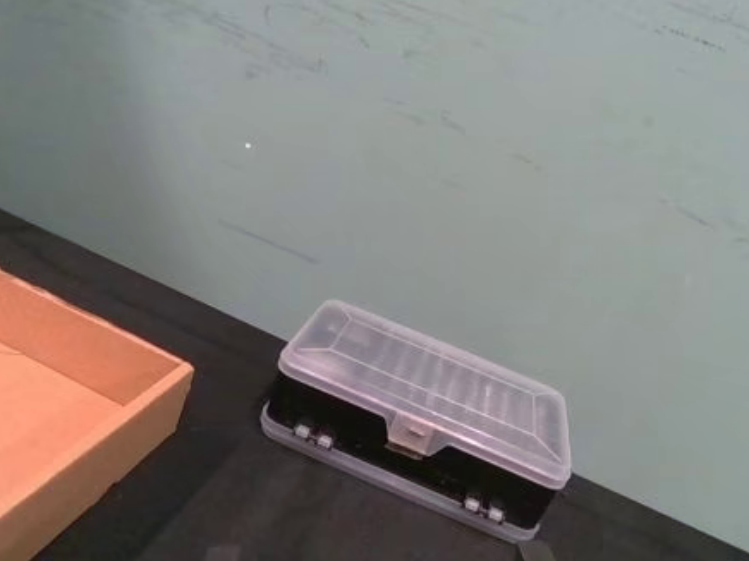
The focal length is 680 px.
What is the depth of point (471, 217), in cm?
64.4
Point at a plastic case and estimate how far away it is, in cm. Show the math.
Pixel: (433, 422)
Edge pixels: (281, 358), (566, 479)
Size in the image = √((566 - 281)² + (479 - 358)²) = 310 px
Real size ≈ 14.8 cm
Distance = focal length · real size / size in the image = 680 · 14.8 / 310 = 32.5 cm
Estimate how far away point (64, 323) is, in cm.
33.6
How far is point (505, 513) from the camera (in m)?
0.334
